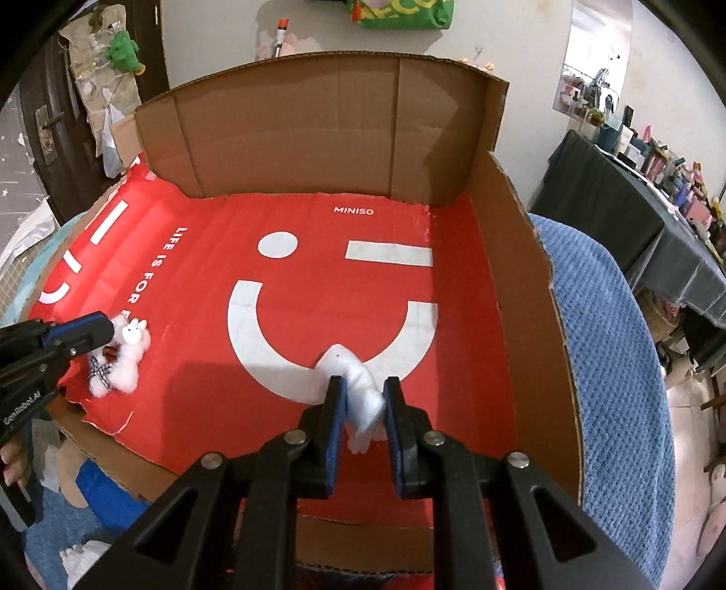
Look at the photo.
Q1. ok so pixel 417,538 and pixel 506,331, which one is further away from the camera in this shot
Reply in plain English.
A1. Probably pixel 506,331.

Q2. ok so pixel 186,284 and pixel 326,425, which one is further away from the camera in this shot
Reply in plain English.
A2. Probably pixel 186,284.

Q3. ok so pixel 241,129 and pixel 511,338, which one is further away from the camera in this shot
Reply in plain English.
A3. Probably pixel 241,129.

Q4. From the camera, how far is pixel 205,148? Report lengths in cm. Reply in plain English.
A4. Roughly 20.8 cm.

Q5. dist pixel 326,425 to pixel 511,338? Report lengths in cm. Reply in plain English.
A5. They're about 9.6 cm apart.

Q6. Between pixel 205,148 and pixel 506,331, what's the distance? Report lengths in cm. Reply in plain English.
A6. I get 30.0 cm.

